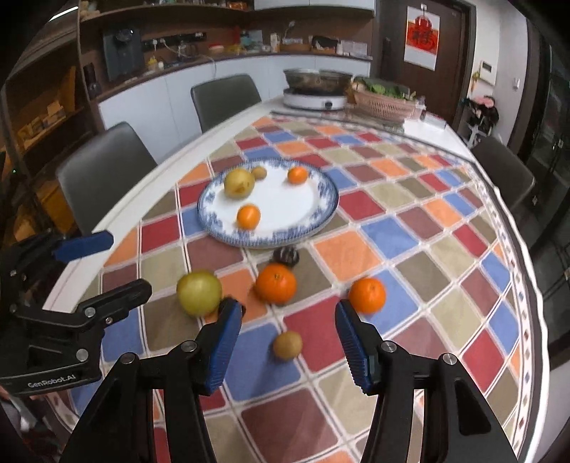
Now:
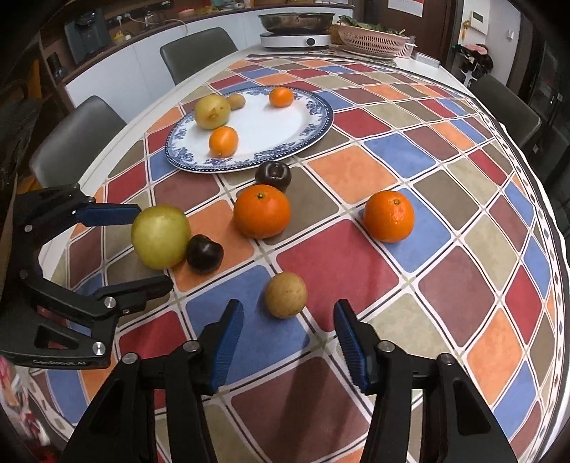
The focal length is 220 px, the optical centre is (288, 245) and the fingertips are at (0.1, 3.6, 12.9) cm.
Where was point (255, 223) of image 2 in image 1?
[270, 294]
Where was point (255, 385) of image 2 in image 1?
[259, 404]
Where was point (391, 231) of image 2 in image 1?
[367, 307]
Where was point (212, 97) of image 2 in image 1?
[240, 170]
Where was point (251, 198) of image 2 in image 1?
[269, 277]
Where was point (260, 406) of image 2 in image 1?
[261, 419]
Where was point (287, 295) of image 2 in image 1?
[288, 344]
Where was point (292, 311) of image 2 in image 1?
[290, 356]
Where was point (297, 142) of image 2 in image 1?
[306, 227]
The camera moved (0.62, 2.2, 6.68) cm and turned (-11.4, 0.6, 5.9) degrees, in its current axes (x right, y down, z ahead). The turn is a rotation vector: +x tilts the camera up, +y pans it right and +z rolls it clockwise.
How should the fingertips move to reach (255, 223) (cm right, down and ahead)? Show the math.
Match in image 1: (270, 294)
Lens distortion: too large to triangulate
Depth by eye ≈ 14.7 cm
Right of the camera = (x − centre x) × depth / focal length = (255 − 288) × 14.7 / 220 = -2.2 cm
Down from the camera = (y − centre y) × depth / focal length = (223 − 245) × 14.7 / 220 = -1.5 cm
Offset = (right, down, depth) − fingertips = (-2.2, -1.5, 14.7) − (0.1, 3.6, 12.9) = (-2.3, -5.1, 1.8) cm
Between the fingers? no
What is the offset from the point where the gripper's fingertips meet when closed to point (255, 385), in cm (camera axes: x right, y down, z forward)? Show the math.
Match in image 1: (259, 404)
Lens distortion: too large to triangulate
Depth by eye ≈ 11.7 cm
Right of the camera ≈ -2.1 cm
Down from the camera ≈ 8.8 cm
Offset = (right, down, depth) − fingertips = (-2.1, 8.8, 11.7) − (0.1, 3.6, 12.9) = (-2.2, 5.2, -1.2) cm
Between the fingers? no
